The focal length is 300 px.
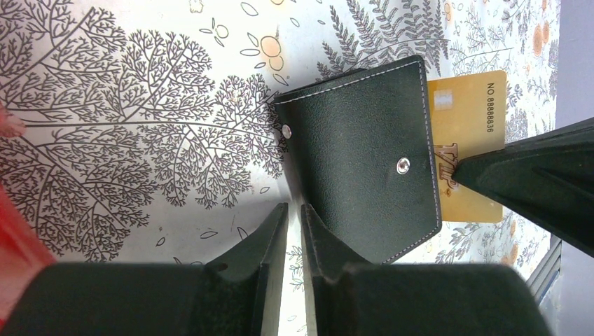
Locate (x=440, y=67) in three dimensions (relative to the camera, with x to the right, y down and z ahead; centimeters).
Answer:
(11.5, -8.4, 24.2)

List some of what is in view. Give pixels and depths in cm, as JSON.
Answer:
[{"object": "card holder", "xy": [365, 158], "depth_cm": 14.7}, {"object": "tan credit card", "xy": [468, 133], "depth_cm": 15.7}]

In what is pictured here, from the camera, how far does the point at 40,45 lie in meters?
0.090

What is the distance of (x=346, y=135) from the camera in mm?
140

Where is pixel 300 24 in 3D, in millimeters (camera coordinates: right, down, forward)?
(1, -74, 150)

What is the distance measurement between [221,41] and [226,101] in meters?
0.025

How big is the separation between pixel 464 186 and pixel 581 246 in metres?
0.055

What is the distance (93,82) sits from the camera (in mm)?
99

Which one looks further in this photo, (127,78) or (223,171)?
(223,171)

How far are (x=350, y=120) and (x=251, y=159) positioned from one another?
0.049 meters

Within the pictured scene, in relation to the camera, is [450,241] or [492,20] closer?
[450,241]

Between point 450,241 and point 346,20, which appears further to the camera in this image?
point 450,241

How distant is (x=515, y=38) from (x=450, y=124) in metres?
0.284

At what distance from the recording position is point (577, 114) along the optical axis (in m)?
0.500

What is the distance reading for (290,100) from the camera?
13.0 centimetres

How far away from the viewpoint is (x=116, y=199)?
4.17 inches

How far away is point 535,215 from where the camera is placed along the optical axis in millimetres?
149

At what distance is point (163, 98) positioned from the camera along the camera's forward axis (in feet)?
0.371
